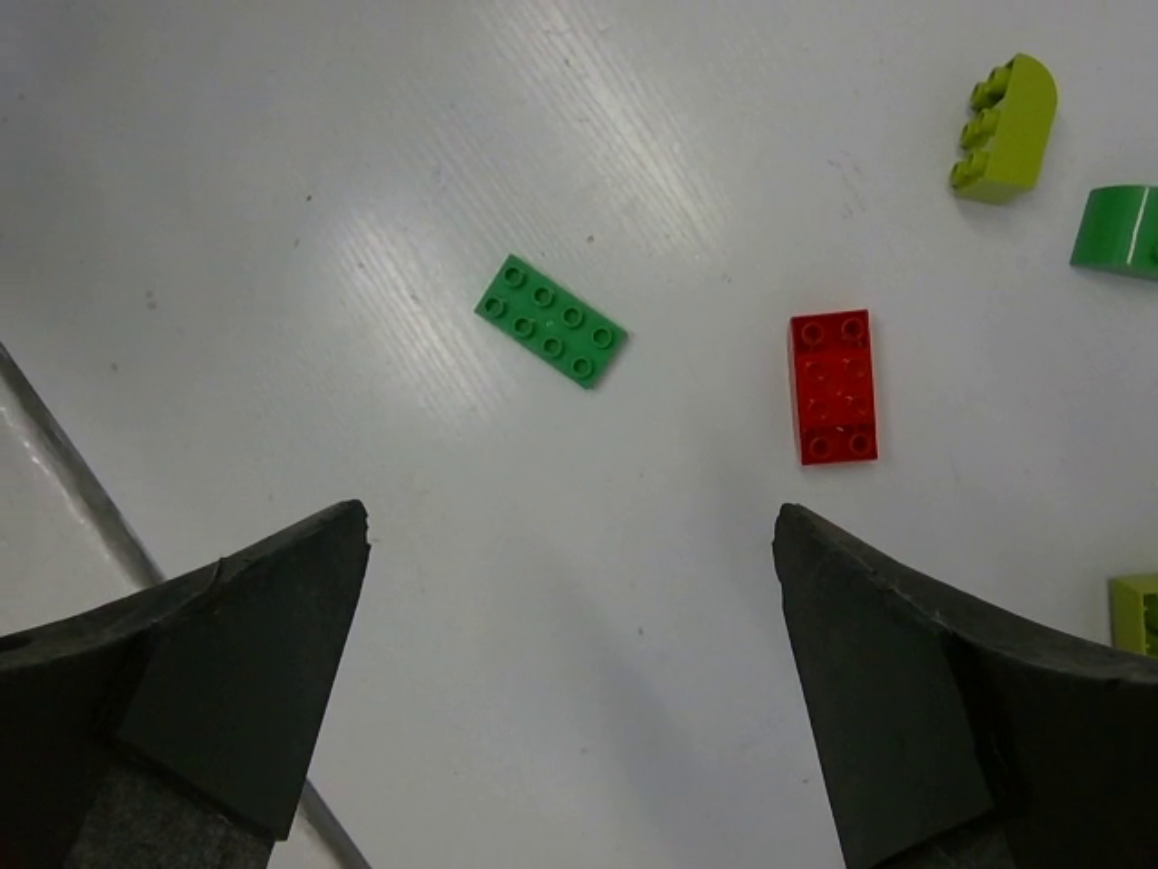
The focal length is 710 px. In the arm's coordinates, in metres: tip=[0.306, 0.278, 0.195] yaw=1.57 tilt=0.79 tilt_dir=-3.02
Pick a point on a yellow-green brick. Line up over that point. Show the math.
Yellow-green brick: at (1001, 127)
Going straight down, the gripper lands at: (635, 435)
Offset right in the picture ≈ 0.142 m
Offset up in the picture ≈ 0.122 m
Picture right, in the arm's axes = (cos(yaw), sin(yaw)) = (cos(1.57), sin(1.57)) = (0.001, 1.000)
Picture up, in the arm's axes = (-sin(yaw), cos(yaw)) = (-1.000, 0.001)
Move = offset right × picture right + offset up × picture up = 0.142 × (0.001, 1.000) + 0.122 × (-1.000, 0.001) = (-0.122, 0.142) m
Target = tip + move = (0.306, 0.278) + (-0.122, 0.142) = (0.184, 0.420) m
Length of the move = √((-0.122)² + 0.142²) = 0.187 m
Lined up before the move (within 0.02 m)? 0.187 ≥ 0.02, so no
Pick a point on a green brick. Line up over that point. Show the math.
Green brick: at (1122, 227)
Going straight down, the gripper lands at: (635, 435)
Offset right in the picture ≈ 0.195 m
Offset up in the picture ≈ 0.087 m
Picture right, in the arm's axes = (cos(yaw), sin(yaw)) = (cos(1.57), sin(1.57)) = (0.001, 1.000)
Picture up, in the arm's axes = (-sin(yaw), cos(yaw)) = (-1.000, 0.001)
Move = offset right × picture right + offset up × picture up = 0.195 × (0.001, 1.000) + 0.087 × (-1.000, 0.001) = (-0.087, 0.195) m
Target = tip + move = (0.306, 0.278) + (-0.087, 0.195) = (0.219, 0.473) m
Length of the move = √((-0.087)² + 0.195²) = 0.214 m
Lined up before the move (within 0.02 m)? 0.214 ≥ 0.02, so no
